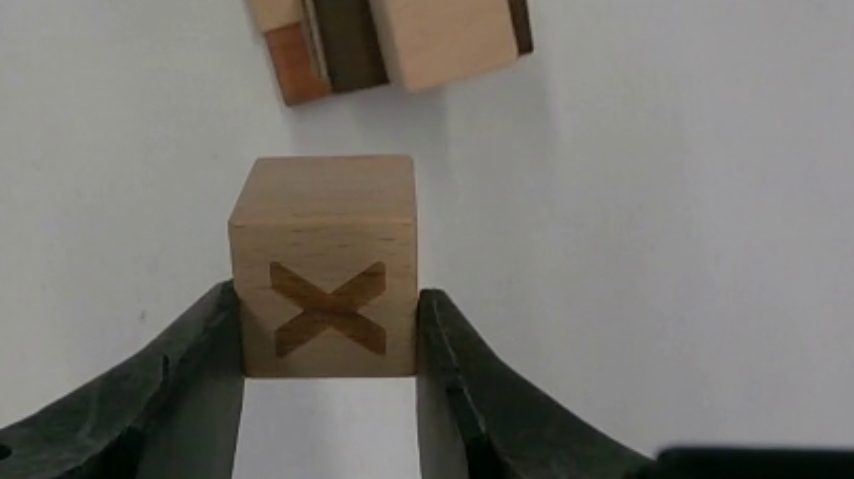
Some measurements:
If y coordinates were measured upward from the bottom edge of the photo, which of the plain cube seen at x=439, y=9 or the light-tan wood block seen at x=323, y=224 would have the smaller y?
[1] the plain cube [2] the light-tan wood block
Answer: 2
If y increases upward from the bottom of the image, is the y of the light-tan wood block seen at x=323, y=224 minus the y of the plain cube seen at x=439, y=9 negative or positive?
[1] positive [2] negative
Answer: 2
